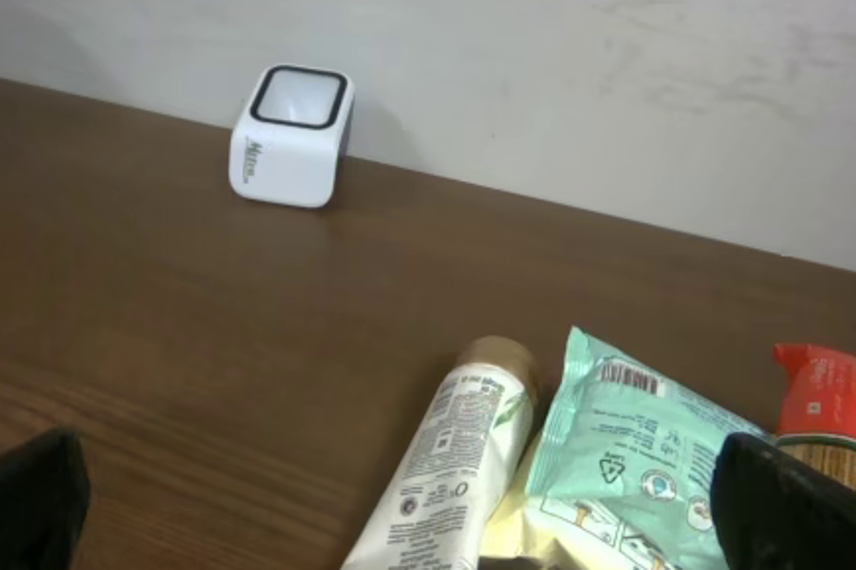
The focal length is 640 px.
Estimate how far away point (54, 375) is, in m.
0.344
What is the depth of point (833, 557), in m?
0.070
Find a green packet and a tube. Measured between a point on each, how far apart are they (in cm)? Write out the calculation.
Green packet: at (636, 432), depth ≈ 25.2 cm
Tube: at (413, 551), depth ≈ 24.0 cm
Offset across the image ≈ 9.7 cm
Depth offset = 25.2 - 24.0 = 1.2 cm
Total distance = √(offset across the image² + depth offset²) = √(9.7² + 1.2²) = 9.8 cm
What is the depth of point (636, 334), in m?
0.447
